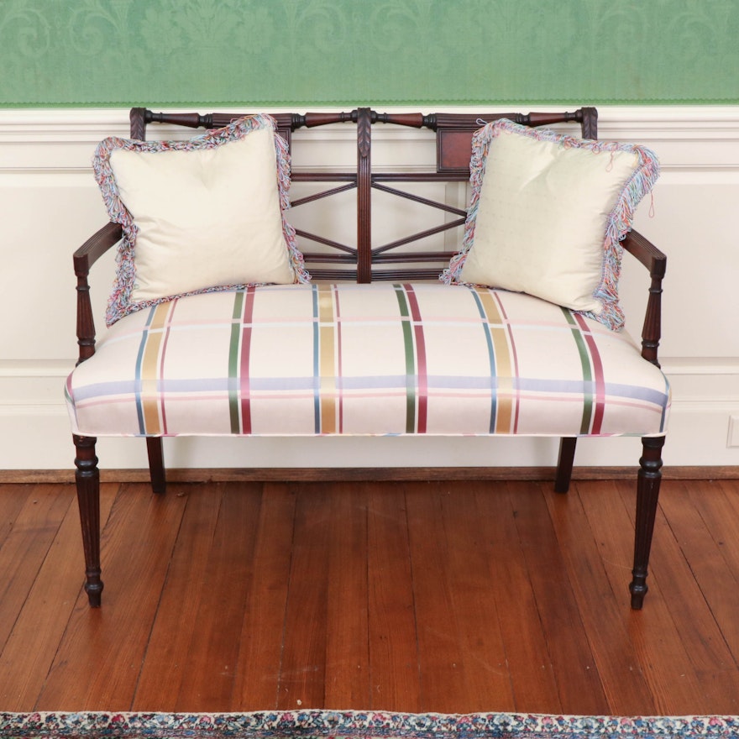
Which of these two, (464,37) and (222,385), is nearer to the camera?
(222,385)

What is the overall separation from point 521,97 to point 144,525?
1319 mm

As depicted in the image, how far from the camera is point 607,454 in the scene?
2.40 metres

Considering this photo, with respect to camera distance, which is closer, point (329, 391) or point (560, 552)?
point (329, 391)

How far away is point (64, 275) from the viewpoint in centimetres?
229

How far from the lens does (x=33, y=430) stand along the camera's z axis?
2373 millimetres

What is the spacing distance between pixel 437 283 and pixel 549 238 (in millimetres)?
338

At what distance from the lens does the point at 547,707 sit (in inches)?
63.2

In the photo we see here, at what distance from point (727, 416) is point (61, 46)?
1.84 meters

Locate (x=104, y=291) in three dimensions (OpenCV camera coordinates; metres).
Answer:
(-0.65, -0.19, 2.31)

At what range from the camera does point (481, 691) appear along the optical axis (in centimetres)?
164

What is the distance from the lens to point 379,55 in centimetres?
214

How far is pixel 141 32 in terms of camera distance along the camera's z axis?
2115mm

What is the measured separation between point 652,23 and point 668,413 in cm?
95

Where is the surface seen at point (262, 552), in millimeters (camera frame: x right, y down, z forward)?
(-234, 402, 2061)

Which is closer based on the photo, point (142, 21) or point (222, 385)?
point (222, 385)

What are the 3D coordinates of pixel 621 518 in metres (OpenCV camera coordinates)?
(0.59, 0.35, 2.20)

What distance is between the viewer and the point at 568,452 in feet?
7.32

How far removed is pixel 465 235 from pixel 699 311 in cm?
66

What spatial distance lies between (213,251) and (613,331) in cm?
81

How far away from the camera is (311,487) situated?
2348mm
